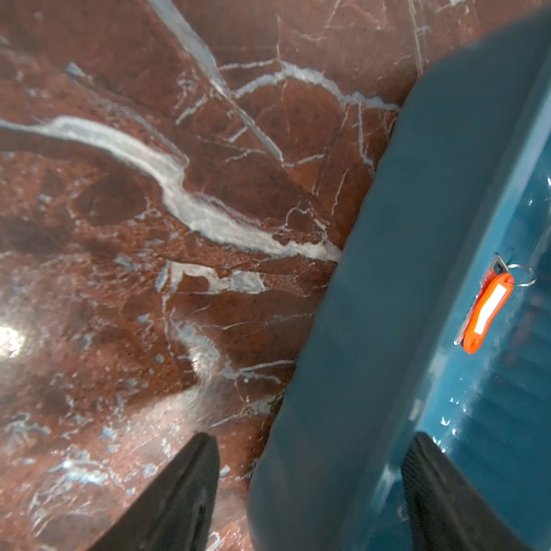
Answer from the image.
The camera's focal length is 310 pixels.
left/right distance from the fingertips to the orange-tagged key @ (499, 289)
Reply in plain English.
About 4.3 inches right.
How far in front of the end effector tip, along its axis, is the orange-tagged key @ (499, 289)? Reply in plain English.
3.6 inches in the pointing direction.
